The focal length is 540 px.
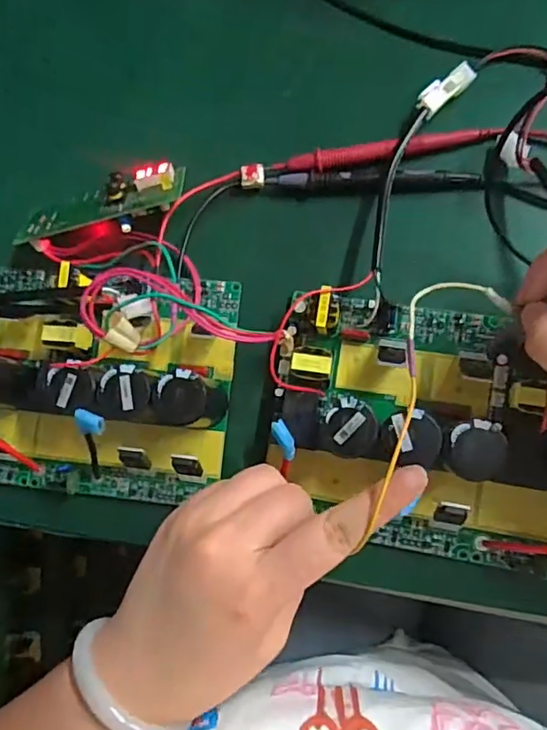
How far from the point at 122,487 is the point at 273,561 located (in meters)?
0.146

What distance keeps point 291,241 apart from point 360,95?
6.36 inches

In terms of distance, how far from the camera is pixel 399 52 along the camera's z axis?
42.3 cm

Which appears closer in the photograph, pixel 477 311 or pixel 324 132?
pixel 477 311

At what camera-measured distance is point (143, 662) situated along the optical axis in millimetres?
229

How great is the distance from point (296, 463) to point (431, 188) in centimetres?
18.6

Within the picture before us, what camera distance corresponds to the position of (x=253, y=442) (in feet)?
1.100

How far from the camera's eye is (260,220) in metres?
0.368

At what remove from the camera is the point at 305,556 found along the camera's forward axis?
222mm

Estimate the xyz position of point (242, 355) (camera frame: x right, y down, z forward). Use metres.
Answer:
(-0.019, -0.006, 0.335)

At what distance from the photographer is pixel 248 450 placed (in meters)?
0.335

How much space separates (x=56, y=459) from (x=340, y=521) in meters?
0.202

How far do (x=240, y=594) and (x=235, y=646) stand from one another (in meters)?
0.031

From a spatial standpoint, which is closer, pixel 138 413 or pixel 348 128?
pixel 138 413

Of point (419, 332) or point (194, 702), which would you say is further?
point (419, 332)

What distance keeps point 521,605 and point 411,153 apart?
0.298m

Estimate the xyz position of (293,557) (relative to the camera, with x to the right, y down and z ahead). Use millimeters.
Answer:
(8, 78, 222)

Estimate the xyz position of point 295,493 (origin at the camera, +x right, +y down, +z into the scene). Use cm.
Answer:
(1.0, 6.0, 25.7)

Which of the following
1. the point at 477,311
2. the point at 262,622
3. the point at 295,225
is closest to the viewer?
the point at 262,622

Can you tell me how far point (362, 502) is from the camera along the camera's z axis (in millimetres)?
222

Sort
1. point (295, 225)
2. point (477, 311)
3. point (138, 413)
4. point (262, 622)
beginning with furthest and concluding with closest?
point (295, 225) → point (477, 311) → point (138, 413) → point (262, 622)

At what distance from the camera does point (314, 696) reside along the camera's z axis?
0.258m

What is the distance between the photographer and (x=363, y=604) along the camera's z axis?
458 millimetres
